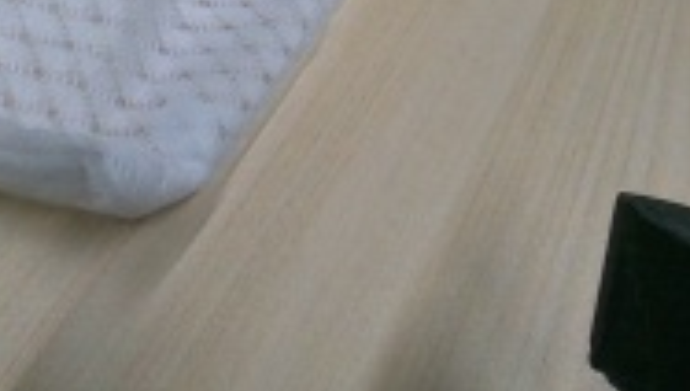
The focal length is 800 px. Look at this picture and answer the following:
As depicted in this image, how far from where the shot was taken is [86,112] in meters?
0.133

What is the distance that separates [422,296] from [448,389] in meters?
0.015

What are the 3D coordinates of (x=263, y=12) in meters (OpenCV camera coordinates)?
(-0.016, -0.034, 0.150)

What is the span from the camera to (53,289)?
4.63 inches

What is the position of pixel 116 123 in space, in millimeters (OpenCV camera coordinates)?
(-39, -12, 133)

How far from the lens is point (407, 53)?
15.2cm

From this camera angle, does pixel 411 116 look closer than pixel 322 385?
No

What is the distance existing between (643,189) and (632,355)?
0.058m

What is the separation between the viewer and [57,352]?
0.114m

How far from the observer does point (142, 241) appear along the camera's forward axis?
12.4 cm

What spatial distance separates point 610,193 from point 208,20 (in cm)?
7.7

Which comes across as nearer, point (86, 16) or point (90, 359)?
point (90, 359)

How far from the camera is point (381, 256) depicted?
13.2cm

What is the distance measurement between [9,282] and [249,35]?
0.062 meters

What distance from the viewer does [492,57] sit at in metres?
0.155

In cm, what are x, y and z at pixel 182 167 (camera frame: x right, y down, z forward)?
(-2.7, -0.5, 13.1)

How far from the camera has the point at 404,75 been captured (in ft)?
0.491

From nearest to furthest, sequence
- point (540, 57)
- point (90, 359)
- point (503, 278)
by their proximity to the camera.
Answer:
point (90, 359) < point (503, 278) < point (540, 57)

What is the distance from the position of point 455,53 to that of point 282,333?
64 millimetres

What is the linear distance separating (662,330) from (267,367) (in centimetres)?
5.4

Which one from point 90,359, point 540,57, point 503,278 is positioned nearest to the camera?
point 90,359

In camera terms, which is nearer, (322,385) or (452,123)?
(322,385)

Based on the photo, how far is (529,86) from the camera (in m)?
0.154
